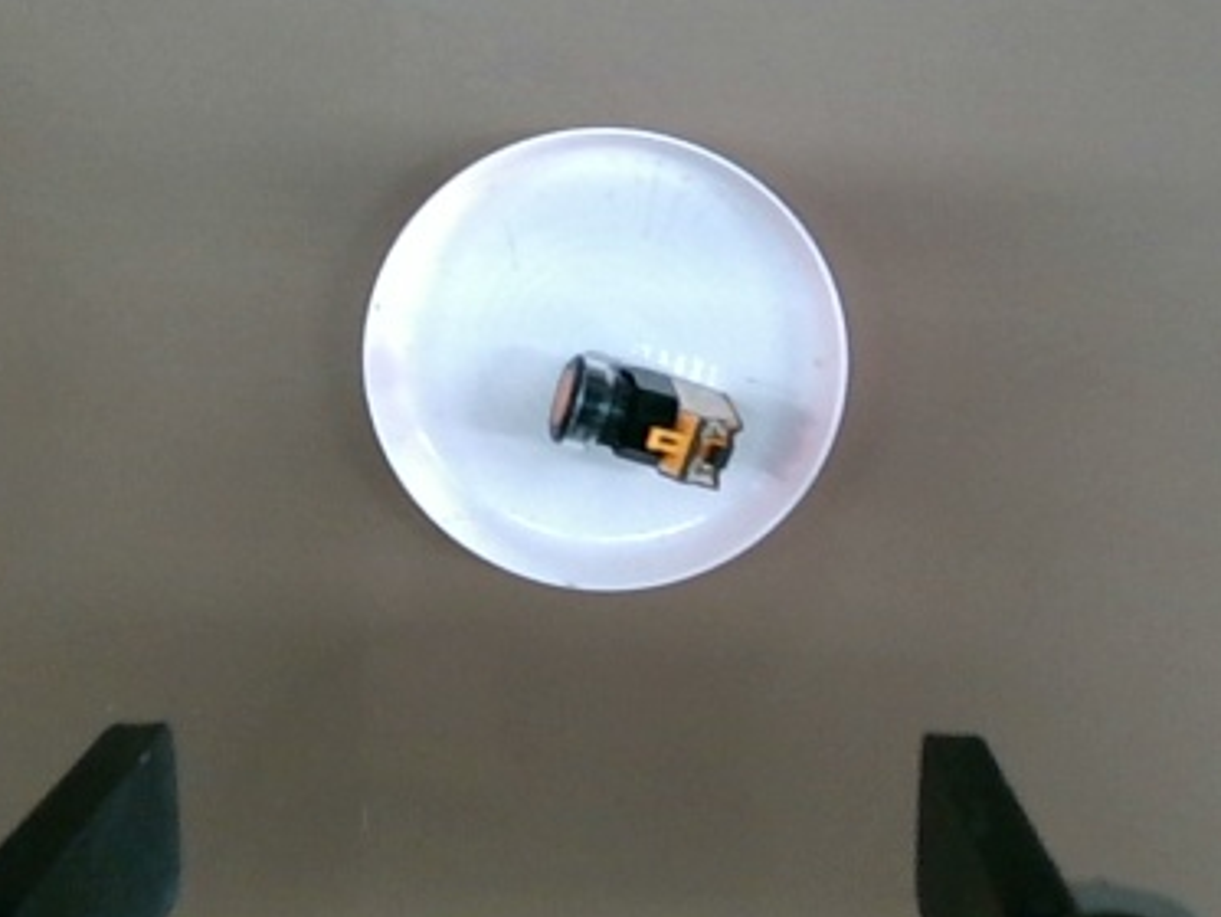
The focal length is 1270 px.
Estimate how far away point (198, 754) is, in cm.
55.0
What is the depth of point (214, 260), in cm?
49.6
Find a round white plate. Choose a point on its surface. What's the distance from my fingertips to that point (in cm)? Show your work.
Where the fingertips would meet: pixel (560, 765), depth ≈ 16.4 cm
Round white plate: pixel (630, 247), depth ≈ 49.2 cm
Ahead = object depth - fingertip depth = 49.2 - 16.4 = 32.8 cm
Right of the fingertips ≈ 0.6 cm
Down from the fingertips ≈ -8.2 cm
Distance = √(ahead² + right² + down²) = √(32.8² + 0.6² + (-8.2)²) = 33.8 cm
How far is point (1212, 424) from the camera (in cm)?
51.2
